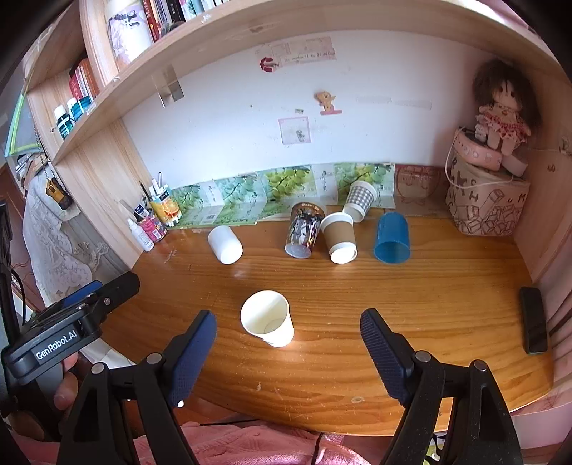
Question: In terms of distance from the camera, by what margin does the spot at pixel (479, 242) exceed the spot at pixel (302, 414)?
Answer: approx. 0.111 meters

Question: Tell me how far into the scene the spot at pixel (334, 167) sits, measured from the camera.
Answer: approx. 0.517 meters

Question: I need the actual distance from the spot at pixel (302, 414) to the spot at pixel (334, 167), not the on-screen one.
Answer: approx. 0.525 meters

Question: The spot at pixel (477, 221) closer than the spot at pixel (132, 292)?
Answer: nope

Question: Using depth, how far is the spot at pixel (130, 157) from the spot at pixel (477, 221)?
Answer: approx. 1.003 meters

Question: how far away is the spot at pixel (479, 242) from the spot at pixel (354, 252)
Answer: approx. 0.321 meters

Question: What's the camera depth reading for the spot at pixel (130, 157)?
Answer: approx. 0.545 meters

